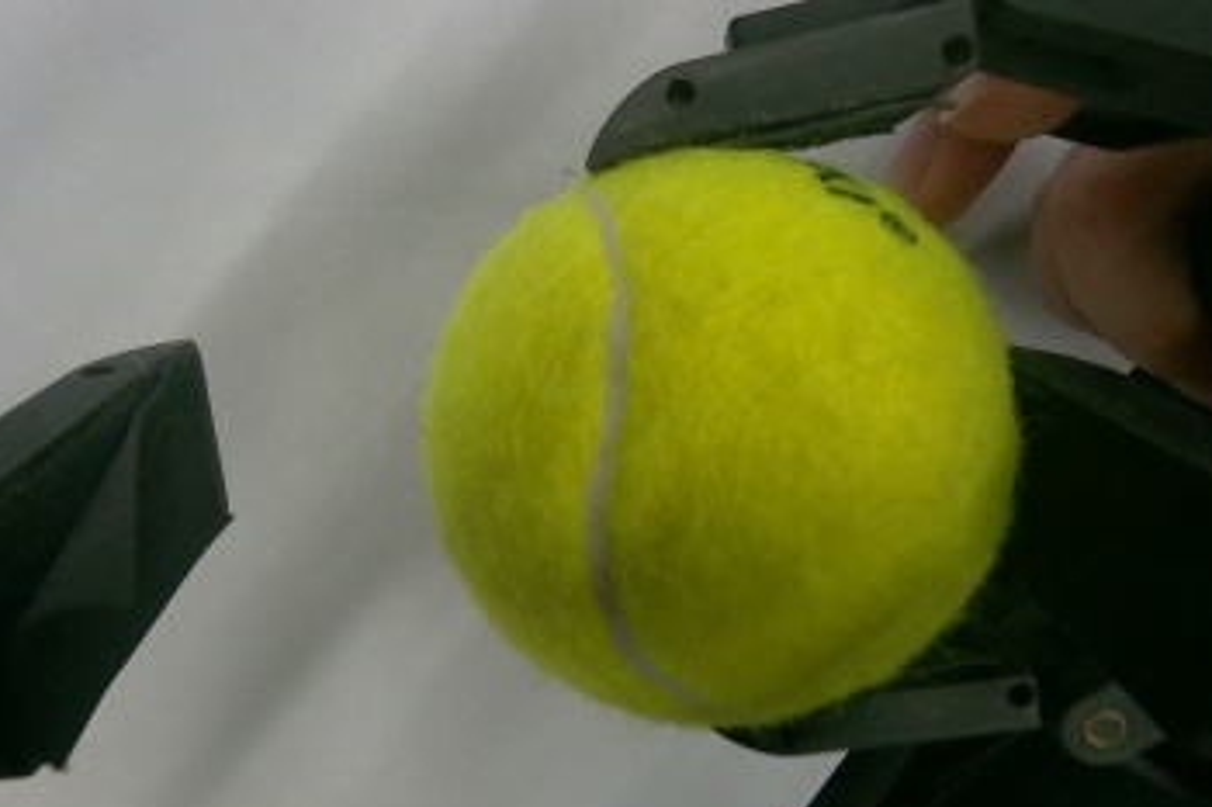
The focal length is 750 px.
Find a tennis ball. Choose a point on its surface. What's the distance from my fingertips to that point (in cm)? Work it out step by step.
Where the fingertips would meet: pixel (591, 383), depth ≈ 10.8 cm
Tennis ball: pixel (722, 413), depth ≈ 6.5 cm
Ahead = object depth − fingertip depth = 6.5 − 10.8 = -4.3 cm
Right of the fingertips ≈ 0.9 cm
Down from the fingertips ≈ 0.4 cm
Straight-line distance = √(ahead² + right² + down²) = √((-4.3)² + 0.9² + 0.4²) = 4.4 cm
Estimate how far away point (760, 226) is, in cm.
6.8
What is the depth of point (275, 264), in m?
0.15
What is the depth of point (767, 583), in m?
0.07
